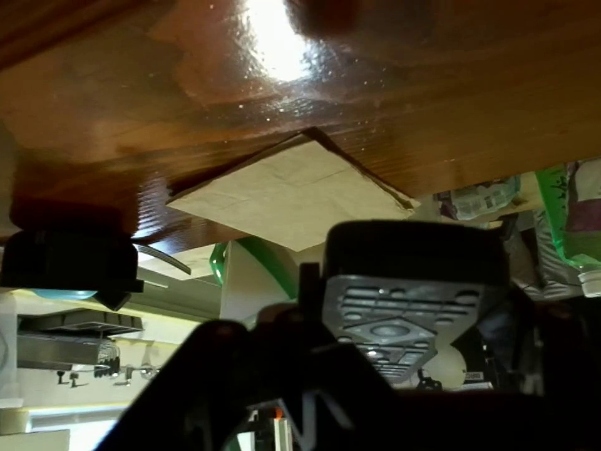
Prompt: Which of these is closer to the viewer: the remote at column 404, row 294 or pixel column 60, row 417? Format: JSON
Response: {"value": "remote at column 404, row 294"}

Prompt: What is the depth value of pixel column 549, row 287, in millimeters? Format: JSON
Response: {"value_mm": 2005}

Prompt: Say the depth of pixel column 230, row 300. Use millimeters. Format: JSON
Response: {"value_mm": 619}

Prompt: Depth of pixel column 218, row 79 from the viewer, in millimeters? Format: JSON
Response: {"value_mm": 227}

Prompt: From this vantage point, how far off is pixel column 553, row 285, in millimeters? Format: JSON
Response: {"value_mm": 1994}

